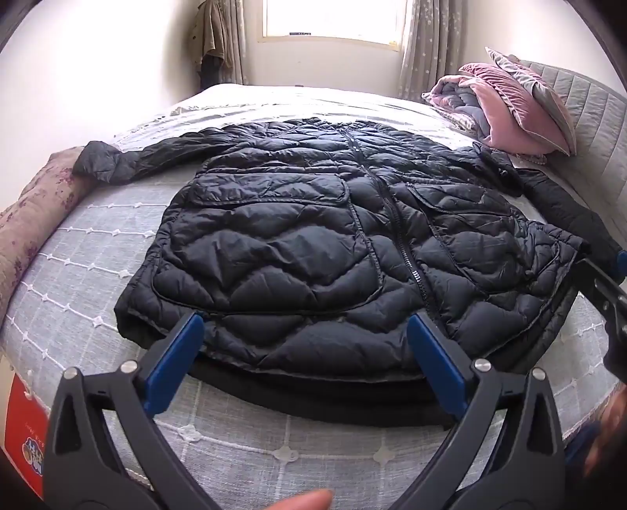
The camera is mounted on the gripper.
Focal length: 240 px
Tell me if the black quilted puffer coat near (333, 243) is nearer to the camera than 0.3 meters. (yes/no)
yes
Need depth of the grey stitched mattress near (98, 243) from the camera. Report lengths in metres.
0.272 meters
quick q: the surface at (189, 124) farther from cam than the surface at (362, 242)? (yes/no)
yes
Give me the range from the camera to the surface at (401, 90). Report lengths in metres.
1.819 meters
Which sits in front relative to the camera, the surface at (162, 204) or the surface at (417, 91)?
the surface at (162, 204)
